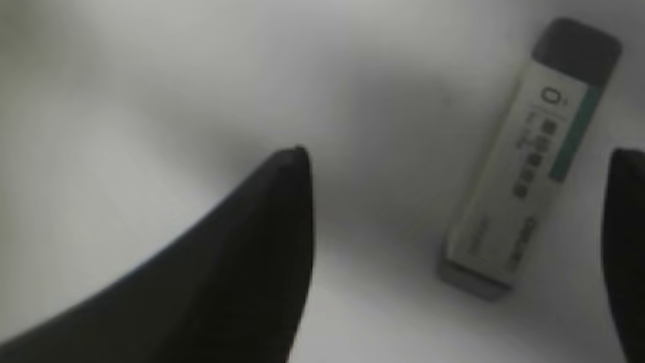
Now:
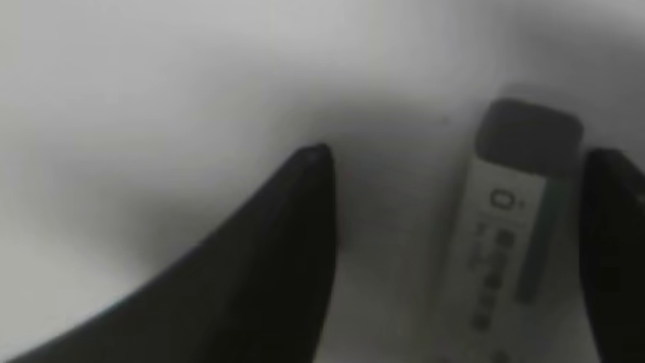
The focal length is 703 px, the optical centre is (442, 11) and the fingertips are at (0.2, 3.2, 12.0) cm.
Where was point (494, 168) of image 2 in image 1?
[547, 71]
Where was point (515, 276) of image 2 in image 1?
[552, 158]
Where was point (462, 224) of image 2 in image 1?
[515, 112]
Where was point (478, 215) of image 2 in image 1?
[529, 106]
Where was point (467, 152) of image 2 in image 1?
[523, 61]
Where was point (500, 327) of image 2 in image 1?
[535, 197]
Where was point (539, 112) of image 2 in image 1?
[590, 32]
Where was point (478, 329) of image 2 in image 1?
[517, 195]
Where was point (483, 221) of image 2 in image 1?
[533, 111]
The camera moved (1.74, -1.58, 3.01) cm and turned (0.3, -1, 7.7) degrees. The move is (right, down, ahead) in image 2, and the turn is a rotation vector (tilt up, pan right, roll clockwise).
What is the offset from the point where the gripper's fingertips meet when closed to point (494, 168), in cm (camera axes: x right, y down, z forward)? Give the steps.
In image 1: (547, 71)
Lens distortion: small
Corrected for the turn = (547, 71) rotated by (-0.3, 1, -7.7) degrees = (567, 59)
Parallax in y = 59 - 168 = -109 px
Pixels from centre = 59 - 11 = 48 px
Depth = (focal length * move down - pixels from centre * move ahead) / parallax = (703 * (-1.58) - 48 * 3.01) / (-109) = (-1110.74 - 144.48) / (-109) = -1255.22 / (-109) = 11.5 cm
Right of the camera = (x - centre x) * depth / focal length = (494 - 442) * 11.5 / 703 = 0.9 cm
Down from the camera = (y - centre y) * depth / focal length = (168 - 11) * 11.5 / 703 = 2.6 cm
Offset = (right, down, depth) - fingertips = (0.9, 2.6, 11.5) - (0.2, 3.2, 12.0) = (0.7, -0.6, -0.5) cm
Between the fingers? yes
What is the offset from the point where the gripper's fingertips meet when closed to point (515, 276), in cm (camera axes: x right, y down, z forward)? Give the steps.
In image 1: (552, 158)
Lens distortion: small
Corrected for the turn = (552, 158) rotated by (-0.3, 1, -7.7) degrees = (584, 145)
Parallax in y = 145 - 276 = -131 px
Pixels from centre = 145 - 11 = 134 px
Depth = (focal length * move down - pixels from centre * move ahead) / parallax = (703 * (-1.58) - 134 * 3.01) / (-131) = (-1110.74 - 403.34) / (-131) = -1514.08 / (-131) = 11.6 cm
Right of the camera = (x - centre x) * depth / focal length = (515 - 442) * 11.6 / 703 = 1.2 cm
Down from the camera = (y - centre y) * depth / focal length = (276 - 11) * 11.6 / 703 = 4.4 cm
Offset = (right, down, depth) - fingertips = (1.2, 4.4, 11.6) - (0.2, 3.2, 12.0) = (1.0, 1.2, -0.4) cm
Between the fingers? yes
